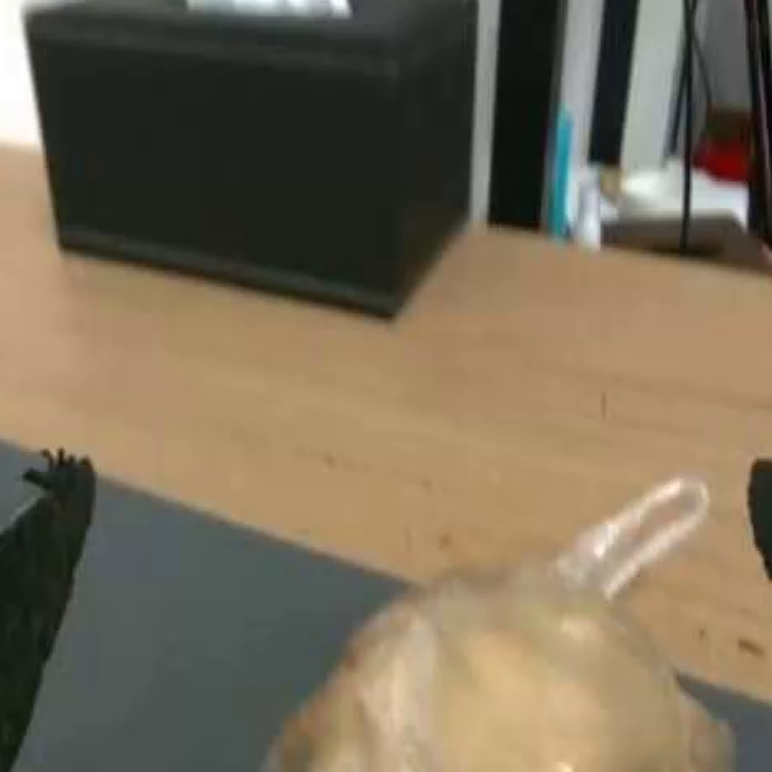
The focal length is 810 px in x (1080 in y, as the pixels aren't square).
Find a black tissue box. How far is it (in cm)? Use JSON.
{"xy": [249, 124], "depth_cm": 36.9}
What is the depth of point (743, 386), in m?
0.306
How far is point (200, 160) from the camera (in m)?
0.386
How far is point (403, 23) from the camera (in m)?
0.359
